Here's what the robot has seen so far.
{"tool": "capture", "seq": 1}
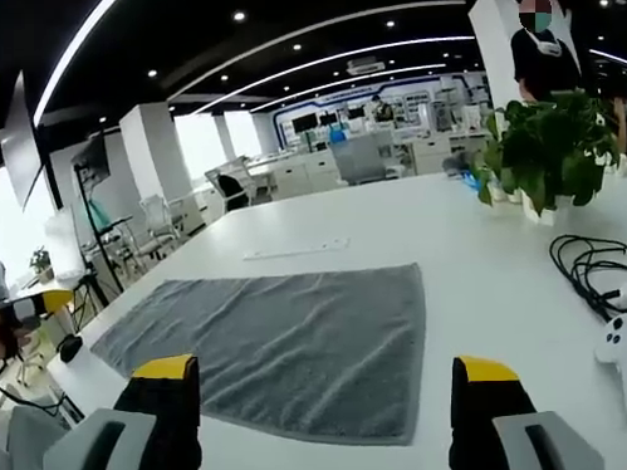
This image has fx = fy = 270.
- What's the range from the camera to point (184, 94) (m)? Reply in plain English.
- Point (184, 94) sits about 4.65 m away.
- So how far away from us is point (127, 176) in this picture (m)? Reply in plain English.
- Point (127, 176) sits about 4.26 m away.
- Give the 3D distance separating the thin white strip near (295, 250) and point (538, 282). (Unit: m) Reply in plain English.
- My estimate is 0.55 m.
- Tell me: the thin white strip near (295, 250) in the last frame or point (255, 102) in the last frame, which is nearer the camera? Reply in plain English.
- Going with the thin white strip near (295, 250) in the last frame.
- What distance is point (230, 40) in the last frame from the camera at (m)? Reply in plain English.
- Roughly 3.01 m.
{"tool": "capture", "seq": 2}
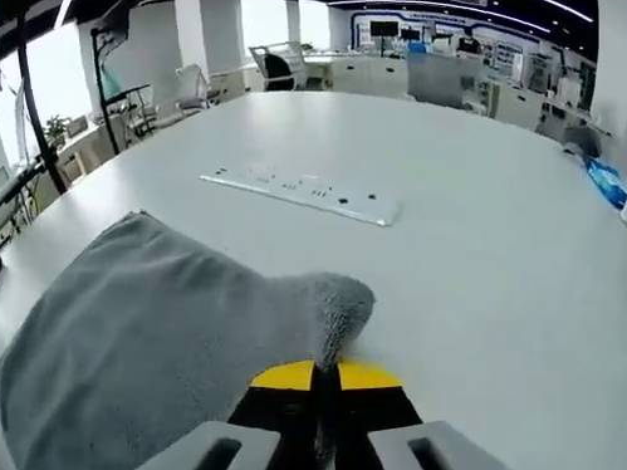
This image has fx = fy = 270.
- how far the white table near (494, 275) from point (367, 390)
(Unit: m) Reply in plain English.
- Close to 0.18 m.
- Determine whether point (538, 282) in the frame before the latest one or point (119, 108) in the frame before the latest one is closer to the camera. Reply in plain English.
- Point (538, 282) in the frame before the latest one is the nearer one.
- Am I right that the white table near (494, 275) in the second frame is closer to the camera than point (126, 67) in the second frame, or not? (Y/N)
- Y
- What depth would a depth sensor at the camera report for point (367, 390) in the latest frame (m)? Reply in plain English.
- Depth: 0.08 m.
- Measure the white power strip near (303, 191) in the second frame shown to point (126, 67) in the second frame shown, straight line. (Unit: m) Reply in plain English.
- About 4.86 m, straight-line.
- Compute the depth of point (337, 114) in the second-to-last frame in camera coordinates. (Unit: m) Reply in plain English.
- Estimated at 5.58 m.
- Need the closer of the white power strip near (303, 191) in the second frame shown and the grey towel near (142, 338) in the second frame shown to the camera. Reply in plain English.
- The grey towel.
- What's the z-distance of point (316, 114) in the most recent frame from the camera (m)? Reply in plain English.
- It's roughly 0.57 m from the lens.
